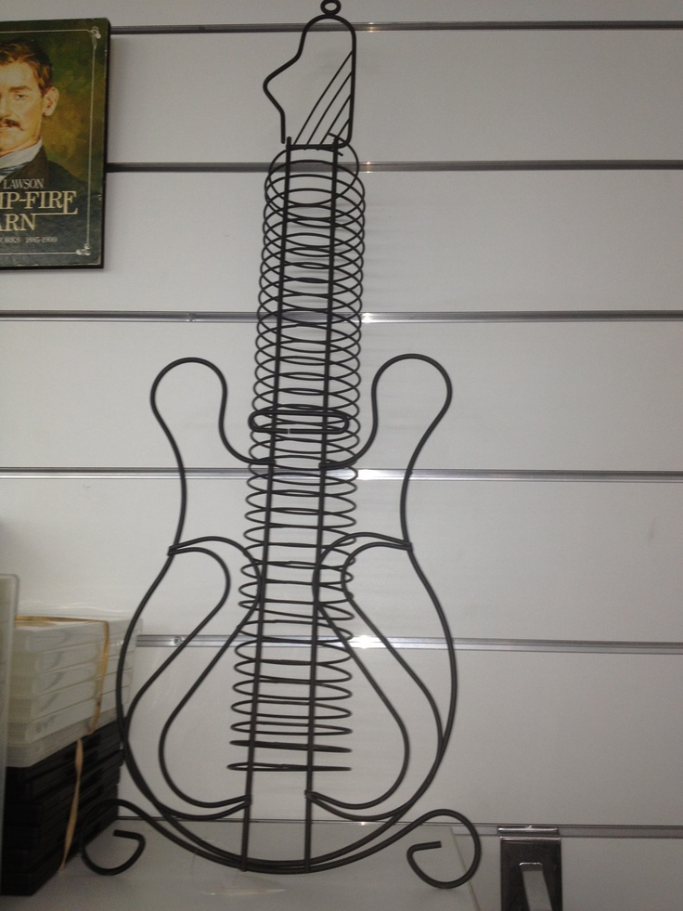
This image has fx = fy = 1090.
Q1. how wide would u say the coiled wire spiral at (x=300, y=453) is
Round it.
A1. 0.09 metres

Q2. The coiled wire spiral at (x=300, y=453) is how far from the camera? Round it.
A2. 0.91 metres

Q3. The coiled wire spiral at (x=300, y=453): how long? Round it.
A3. 0.56 metres

